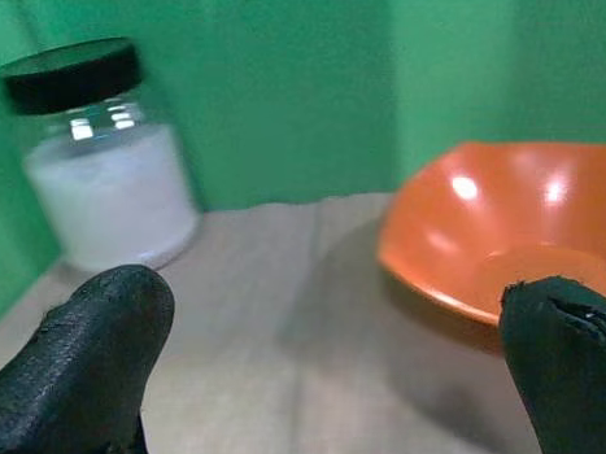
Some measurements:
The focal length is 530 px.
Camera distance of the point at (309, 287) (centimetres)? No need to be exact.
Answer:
Roughly 33 centimetres.
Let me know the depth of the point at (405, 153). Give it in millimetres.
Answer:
Estimated at 396 millimetres.
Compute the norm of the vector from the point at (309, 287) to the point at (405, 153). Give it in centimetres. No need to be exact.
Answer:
Best guess: 13 centimetres.
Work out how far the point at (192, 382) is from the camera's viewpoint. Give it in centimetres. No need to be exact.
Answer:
I'd say 28 centimetres.
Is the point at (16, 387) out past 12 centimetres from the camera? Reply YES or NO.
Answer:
NO
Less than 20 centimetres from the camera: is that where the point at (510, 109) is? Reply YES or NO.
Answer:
NO
